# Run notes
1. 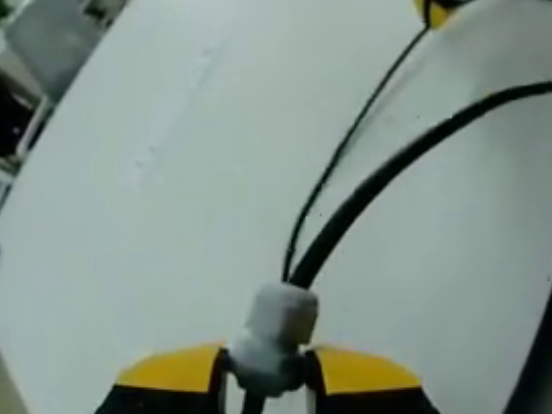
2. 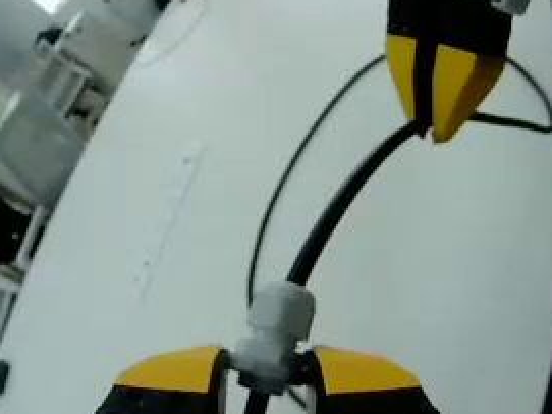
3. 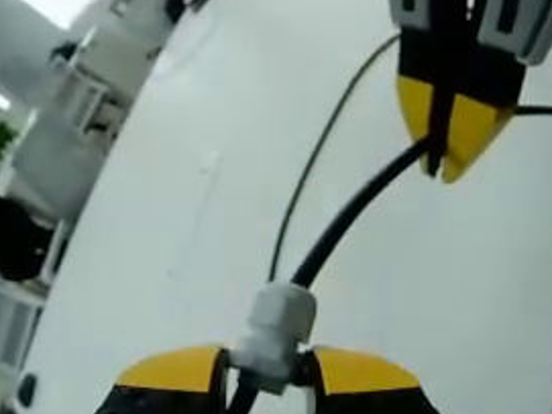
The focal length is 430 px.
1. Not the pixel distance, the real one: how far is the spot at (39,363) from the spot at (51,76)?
102.2 inches
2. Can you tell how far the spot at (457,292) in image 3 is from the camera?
14.5 inches
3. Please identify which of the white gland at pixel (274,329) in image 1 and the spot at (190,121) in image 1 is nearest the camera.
the white gland at pixel (274,329) in image 1
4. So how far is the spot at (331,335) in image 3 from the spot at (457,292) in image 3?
5.6 inches
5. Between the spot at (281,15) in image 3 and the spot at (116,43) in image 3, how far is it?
106.5 inches
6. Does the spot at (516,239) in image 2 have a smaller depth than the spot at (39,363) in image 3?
yes
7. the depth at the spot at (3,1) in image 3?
130.1 inches
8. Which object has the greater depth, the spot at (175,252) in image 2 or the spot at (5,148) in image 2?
the spot at (5,148) in image 2
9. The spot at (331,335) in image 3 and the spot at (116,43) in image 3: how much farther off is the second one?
103.5 inches
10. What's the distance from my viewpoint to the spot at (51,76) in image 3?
111.6 inches
